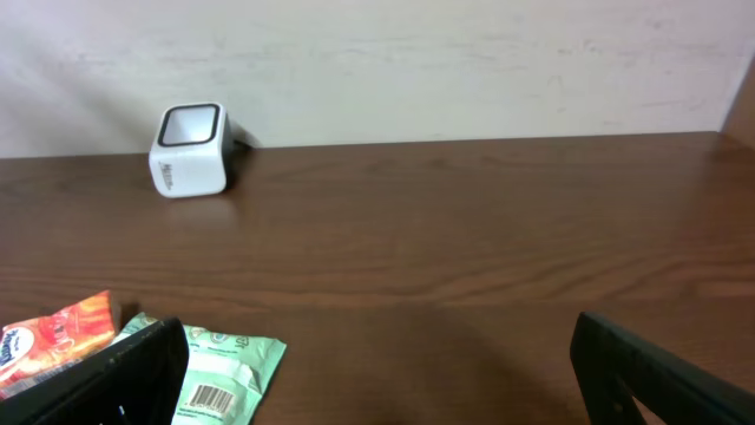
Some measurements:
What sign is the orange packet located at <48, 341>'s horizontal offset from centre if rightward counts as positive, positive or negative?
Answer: Negative
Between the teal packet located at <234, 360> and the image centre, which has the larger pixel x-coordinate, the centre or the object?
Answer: The centre
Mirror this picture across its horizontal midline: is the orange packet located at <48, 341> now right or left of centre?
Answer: Left
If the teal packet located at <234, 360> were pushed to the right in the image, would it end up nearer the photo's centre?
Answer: Yes
